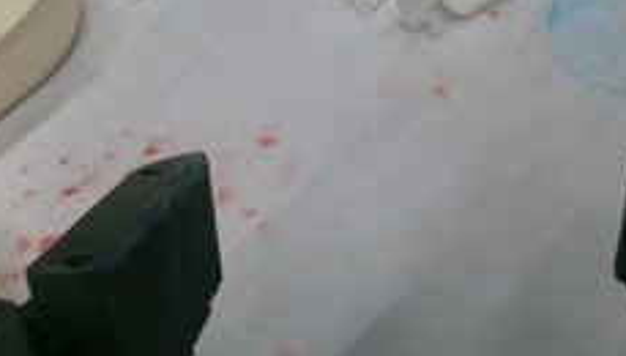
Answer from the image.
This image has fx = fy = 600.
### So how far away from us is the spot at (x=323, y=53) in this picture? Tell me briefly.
16.8 centimetres, roughly.

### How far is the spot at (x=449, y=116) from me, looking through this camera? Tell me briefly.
Roughly 14.4 centimetres.

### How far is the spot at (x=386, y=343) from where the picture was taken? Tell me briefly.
Depth: 11.7 centimetres.

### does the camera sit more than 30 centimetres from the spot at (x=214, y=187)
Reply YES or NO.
NO

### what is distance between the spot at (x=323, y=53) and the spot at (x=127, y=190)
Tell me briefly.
About 8.5 centimetres.

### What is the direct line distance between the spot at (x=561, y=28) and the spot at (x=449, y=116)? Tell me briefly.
Looks like 3.8 centimetres.

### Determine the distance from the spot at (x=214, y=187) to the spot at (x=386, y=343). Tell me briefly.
Approximately 6.1 centimetres.

